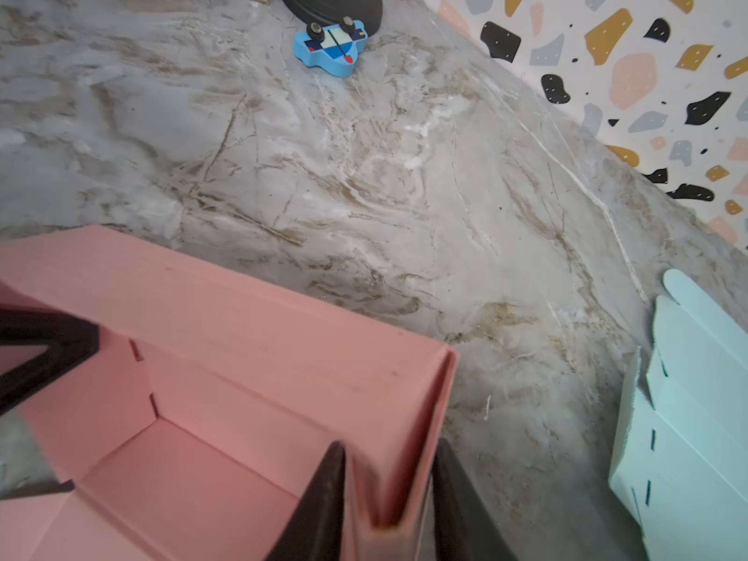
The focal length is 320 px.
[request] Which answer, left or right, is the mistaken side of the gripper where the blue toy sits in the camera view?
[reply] right
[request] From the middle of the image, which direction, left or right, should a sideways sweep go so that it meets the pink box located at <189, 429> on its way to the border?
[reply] left
